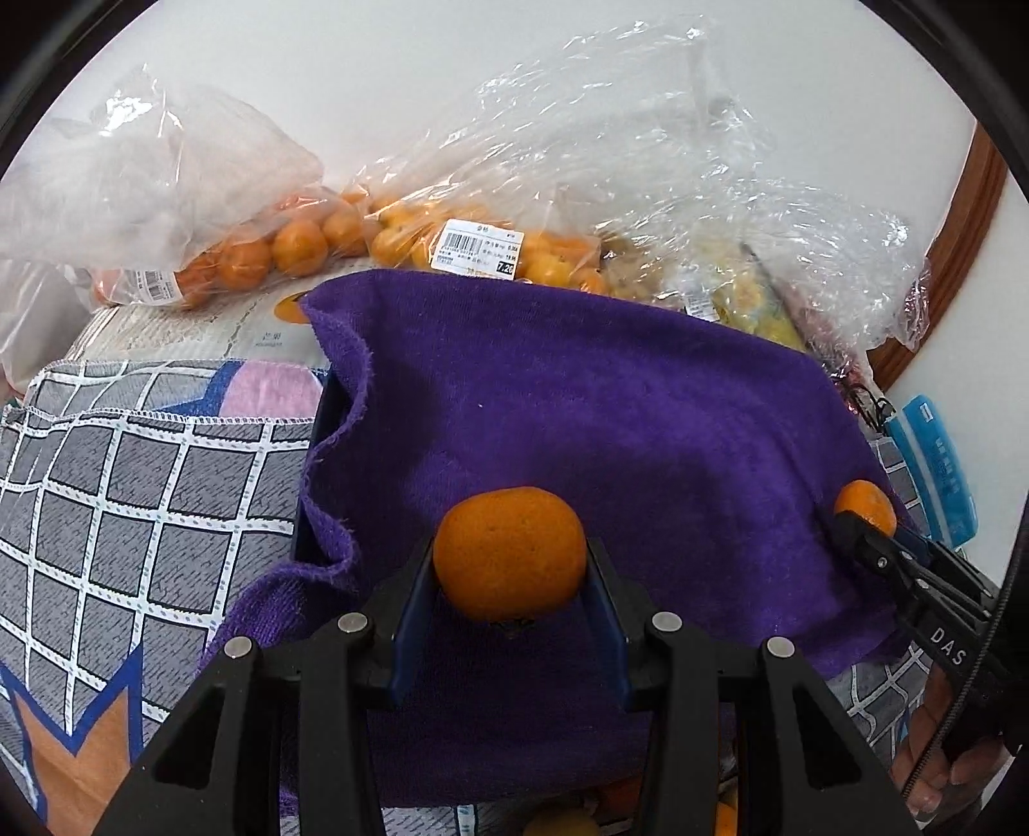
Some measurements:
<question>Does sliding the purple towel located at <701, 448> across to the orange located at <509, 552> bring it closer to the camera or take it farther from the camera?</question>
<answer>Closer.</answer>
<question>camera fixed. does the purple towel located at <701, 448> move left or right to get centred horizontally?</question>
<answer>Left.</answer>
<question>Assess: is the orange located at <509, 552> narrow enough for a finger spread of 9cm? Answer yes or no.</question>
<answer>Yes.</answer>
